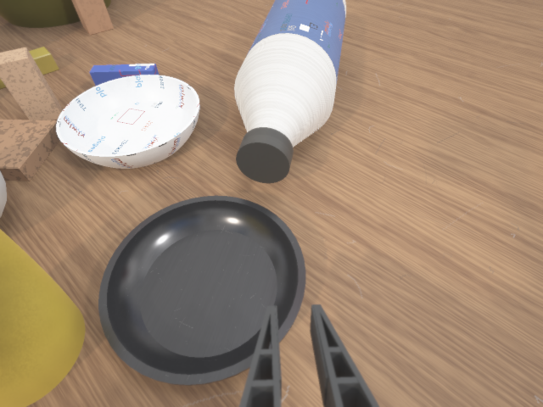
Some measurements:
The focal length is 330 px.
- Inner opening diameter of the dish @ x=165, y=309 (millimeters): 89
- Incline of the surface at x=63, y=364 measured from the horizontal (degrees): 85
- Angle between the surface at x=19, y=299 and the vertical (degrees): 1
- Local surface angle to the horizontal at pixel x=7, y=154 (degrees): 0
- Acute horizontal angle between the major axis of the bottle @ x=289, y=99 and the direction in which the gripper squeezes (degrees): 77
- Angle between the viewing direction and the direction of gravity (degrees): 40
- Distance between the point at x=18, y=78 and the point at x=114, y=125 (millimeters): 69
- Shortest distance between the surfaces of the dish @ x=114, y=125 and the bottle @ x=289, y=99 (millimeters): 28
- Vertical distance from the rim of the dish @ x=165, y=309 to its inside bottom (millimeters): 14
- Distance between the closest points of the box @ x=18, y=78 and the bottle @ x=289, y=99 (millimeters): 147
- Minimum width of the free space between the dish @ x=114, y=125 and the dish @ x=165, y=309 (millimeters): 48
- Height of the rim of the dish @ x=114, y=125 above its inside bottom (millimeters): 18
